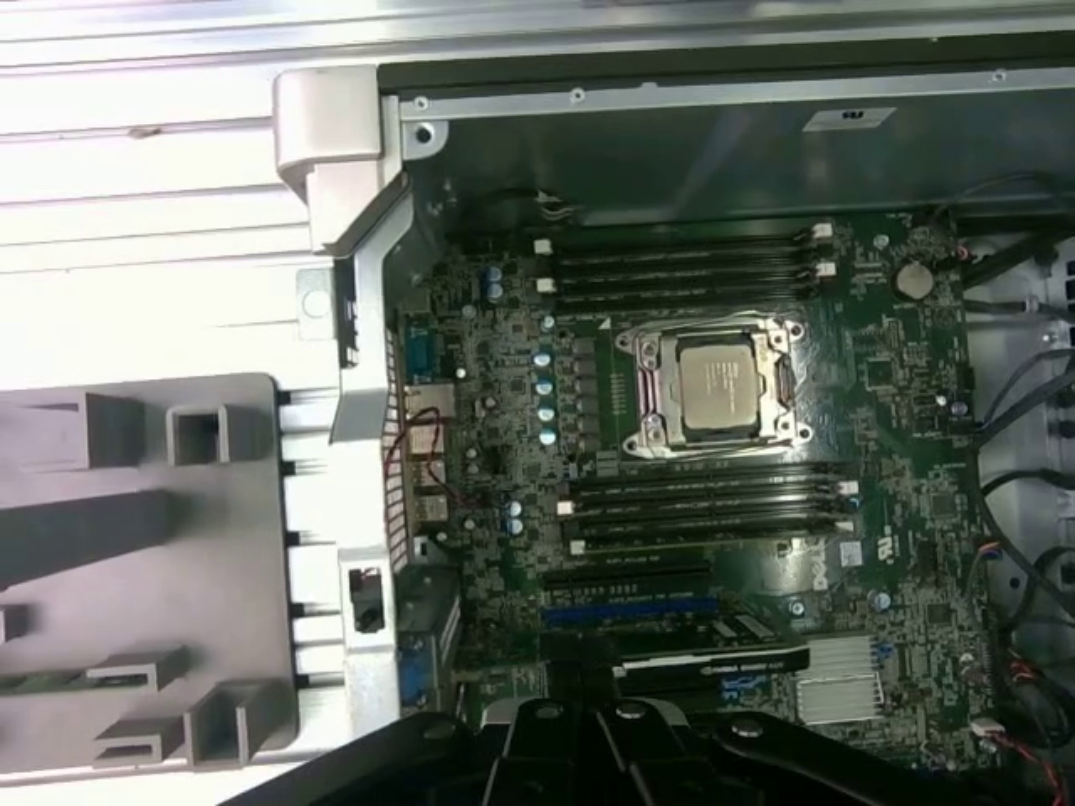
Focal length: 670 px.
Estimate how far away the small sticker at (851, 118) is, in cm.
23.7
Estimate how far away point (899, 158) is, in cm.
28.9
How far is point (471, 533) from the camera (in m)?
0.354
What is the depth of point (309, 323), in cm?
22.1
